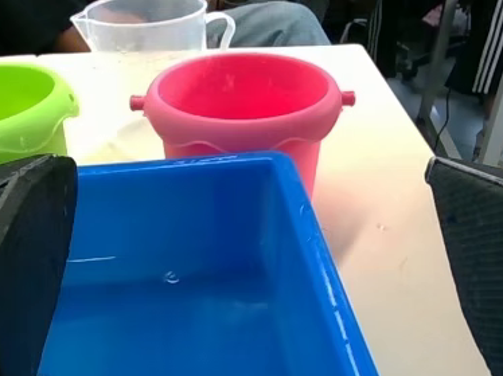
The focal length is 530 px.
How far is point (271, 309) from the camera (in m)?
0.278
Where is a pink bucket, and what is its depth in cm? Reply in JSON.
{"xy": [217, 104], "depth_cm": 37.4}
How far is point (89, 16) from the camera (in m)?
0.430
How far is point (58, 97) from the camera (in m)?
0.314
